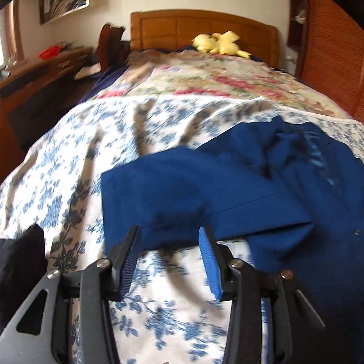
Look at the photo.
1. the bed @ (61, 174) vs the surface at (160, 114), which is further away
the surface at (160, 114)
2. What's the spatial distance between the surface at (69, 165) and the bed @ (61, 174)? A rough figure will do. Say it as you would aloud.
twenty-two millimetres
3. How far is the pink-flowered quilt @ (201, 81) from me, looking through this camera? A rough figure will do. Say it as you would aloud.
six hundred fifty-five millimetres
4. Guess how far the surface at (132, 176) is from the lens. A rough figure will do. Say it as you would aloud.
two hundred thirty-one millimetres
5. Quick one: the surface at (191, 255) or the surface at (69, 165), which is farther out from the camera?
the surface at (69, 165)
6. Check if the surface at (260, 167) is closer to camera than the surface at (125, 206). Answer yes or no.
no
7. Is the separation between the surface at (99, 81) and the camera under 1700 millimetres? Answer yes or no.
yes
